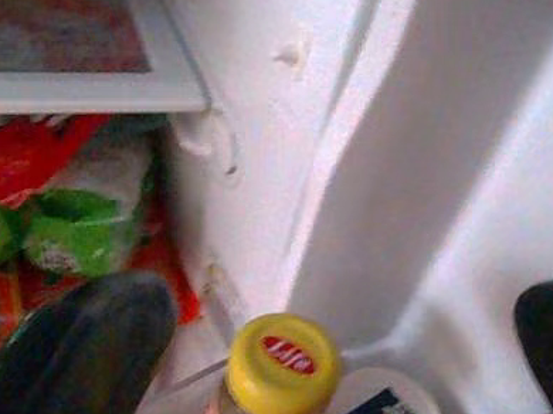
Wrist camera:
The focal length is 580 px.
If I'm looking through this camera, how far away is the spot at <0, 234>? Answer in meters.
Depth: 0.414 meters.
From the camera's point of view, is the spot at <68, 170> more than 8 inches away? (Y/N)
Y
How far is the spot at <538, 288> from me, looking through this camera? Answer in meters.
Maybe 0.102 meters.
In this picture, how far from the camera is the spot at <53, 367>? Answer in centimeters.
6.5 centimeters, roughly.
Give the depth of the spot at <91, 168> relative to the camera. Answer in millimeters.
Roughly 403 millimeters from the viewpoint.
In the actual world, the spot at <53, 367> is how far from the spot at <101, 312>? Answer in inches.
Somewhere around 0.5 inches.
